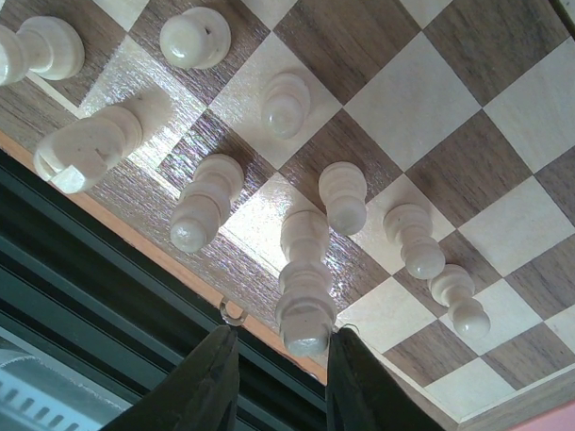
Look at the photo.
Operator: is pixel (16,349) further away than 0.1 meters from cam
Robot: Yes.
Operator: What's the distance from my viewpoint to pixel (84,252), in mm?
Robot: That's 197 millimeters.
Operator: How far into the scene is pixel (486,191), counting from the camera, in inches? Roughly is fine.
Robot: 5 inches.
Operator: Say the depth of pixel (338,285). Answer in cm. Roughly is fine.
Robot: 15 centimeters.
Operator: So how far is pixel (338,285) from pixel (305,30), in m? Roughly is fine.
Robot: ~0.09 meters
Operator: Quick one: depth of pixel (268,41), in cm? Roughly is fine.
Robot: About 11 centimeters.
